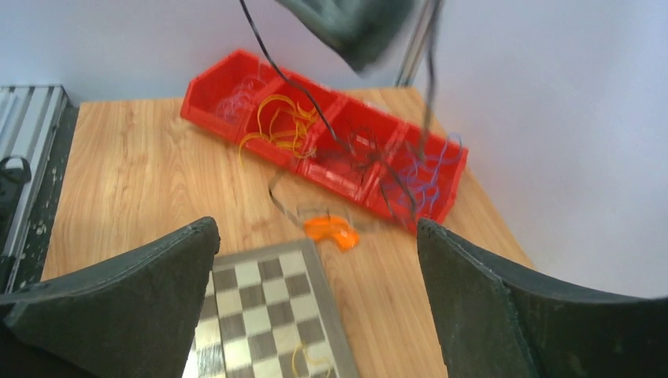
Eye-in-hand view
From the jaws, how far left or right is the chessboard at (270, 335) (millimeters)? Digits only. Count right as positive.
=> -66
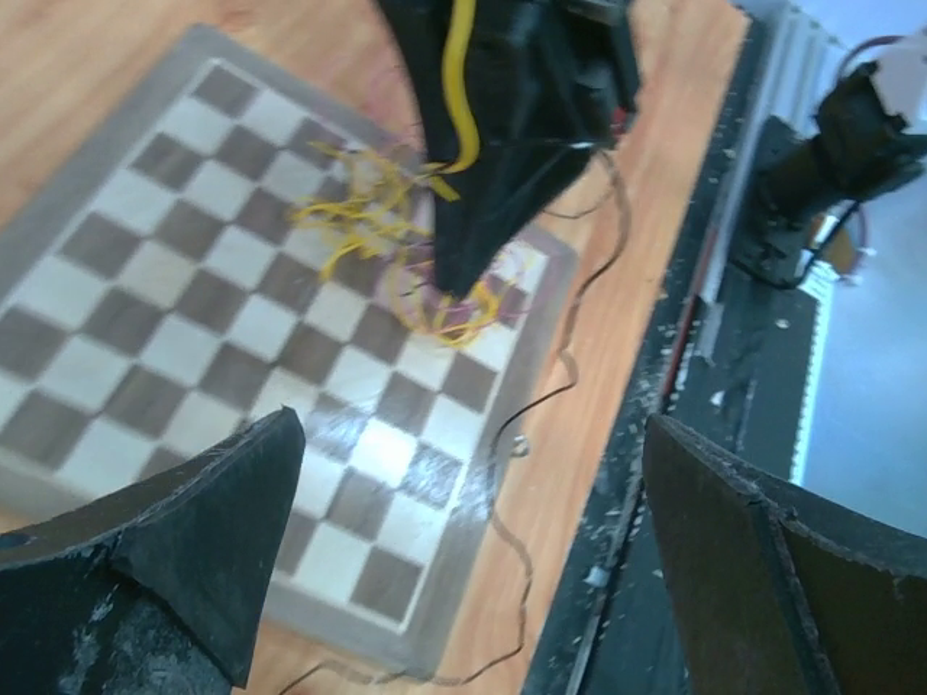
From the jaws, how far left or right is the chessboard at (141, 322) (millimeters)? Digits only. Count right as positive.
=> -166
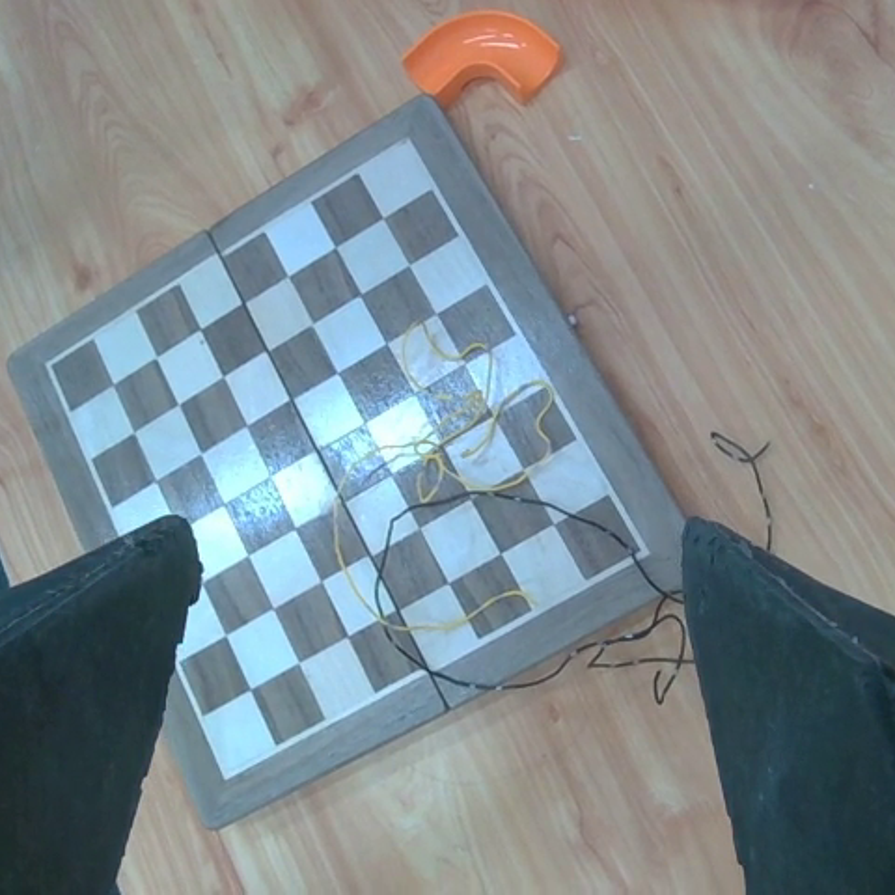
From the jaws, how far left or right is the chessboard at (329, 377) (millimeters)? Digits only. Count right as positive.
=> -64
